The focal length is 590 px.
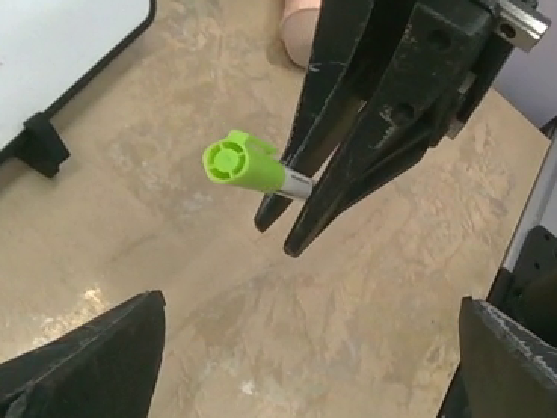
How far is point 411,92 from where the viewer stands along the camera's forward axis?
200mm

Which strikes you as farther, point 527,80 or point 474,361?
point 527,80

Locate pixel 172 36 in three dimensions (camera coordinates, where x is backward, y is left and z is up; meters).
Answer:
(-0.472, 0.081, 0.135)

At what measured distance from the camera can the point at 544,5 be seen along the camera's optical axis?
59.4cm

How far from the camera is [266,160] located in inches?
6.49

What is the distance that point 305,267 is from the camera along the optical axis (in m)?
0.420

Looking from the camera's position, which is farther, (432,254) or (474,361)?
(432,254)

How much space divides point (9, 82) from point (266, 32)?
0.783 feet

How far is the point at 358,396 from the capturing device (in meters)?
0.389

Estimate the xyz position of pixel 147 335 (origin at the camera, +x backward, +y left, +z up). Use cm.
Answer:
(-13.8, 3.0, -2.9)

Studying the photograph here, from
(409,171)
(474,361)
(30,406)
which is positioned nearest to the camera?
(30,406)

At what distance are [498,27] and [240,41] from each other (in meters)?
0.342

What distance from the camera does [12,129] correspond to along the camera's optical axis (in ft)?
1.130

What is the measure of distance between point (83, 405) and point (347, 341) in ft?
1.039

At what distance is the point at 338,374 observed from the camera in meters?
0.391

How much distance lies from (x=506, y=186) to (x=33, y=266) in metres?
0.425

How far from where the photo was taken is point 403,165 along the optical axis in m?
0.259

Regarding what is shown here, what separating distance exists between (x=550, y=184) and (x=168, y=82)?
39.5 centimetres

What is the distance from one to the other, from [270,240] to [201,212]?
2.06 inches

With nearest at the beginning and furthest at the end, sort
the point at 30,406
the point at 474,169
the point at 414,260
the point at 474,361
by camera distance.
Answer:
the point at 30,406 < the point at 474,361 < the point at 414,260 < the point at 474,169

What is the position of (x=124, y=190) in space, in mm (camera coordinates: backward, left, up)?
(-392, 98, 12)

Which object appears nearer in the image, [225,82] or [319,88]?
[319,88]

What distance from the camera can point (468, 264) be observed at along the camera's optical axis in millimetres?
489
